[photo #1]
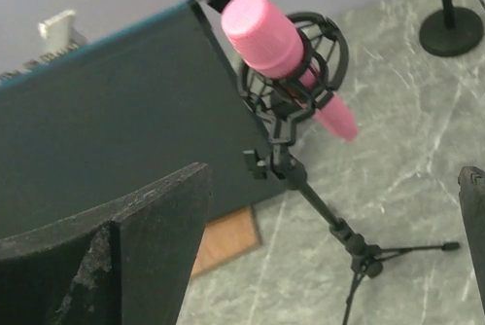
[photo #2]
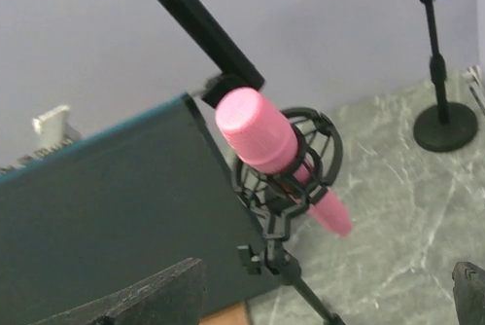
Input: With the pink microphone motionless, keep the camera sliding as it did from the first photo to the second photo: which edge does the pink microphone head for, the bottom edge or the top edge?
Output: the bottom edge
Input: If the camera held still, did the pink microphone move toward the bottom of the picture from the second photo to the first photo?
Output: no
